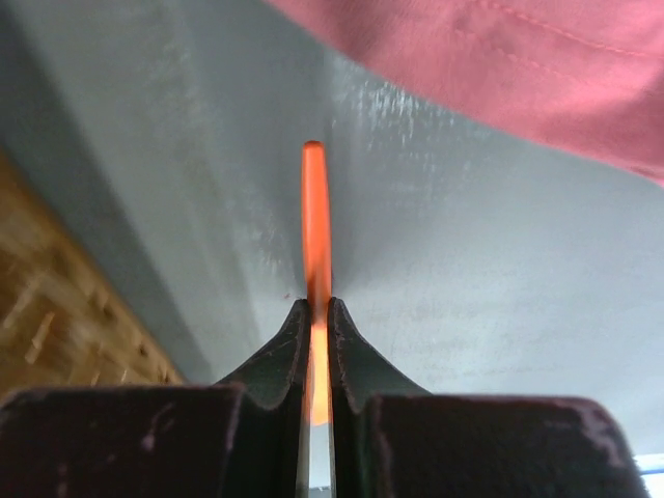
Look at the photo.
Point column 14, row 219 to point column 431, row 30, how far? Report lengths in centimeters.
~10 cm

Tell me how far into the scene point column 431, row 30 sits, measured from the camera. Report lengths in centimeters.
~7 cm

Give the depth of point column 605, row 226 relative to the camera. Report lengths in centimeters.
~14 cm

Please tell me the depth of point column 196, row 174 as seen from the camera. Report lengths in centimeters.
~11 cm

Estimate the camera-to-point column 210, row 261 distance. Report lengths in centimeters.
~13 cm

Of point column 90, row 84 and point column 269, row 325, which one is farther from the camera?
point column 269, row 325

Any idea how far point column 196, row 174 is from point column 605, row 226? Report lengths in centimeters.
~14 cm

